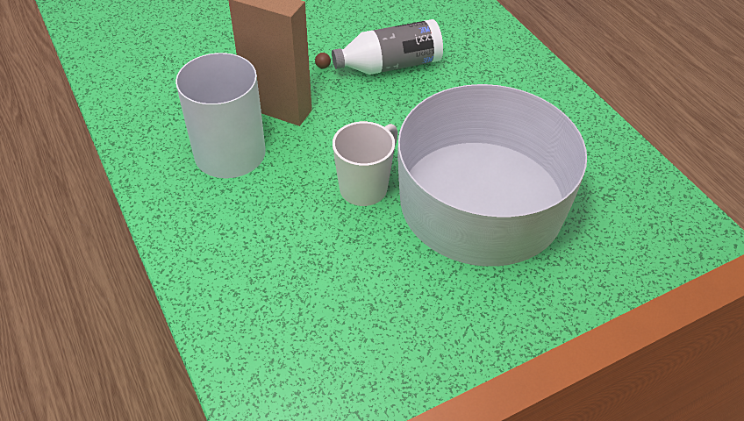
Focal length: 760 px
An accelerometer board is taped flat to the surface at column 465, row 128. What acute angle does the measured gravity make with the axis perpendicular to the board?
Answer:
85°
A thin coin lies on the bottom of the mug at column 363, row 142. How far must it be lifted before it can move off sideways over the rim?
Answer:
8.1 cm
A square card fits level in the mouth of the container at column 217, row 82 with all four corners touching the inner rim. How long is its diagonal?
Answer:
10.1 cm
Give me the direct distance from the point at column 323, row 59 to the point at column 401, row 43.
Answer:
12.7 cm
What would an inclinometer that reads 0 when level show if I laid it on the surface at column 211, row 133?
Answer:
90°
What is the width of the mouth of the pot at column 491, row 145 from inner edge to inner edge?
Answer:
23.3 cm
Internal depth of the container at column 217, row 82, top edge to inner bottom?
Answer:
13.4 cm
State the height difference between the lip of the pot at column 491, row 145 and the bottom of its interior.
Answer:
10.3 cm
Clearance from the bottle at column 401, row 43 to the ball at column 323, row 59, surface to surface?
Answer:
1.0 cm
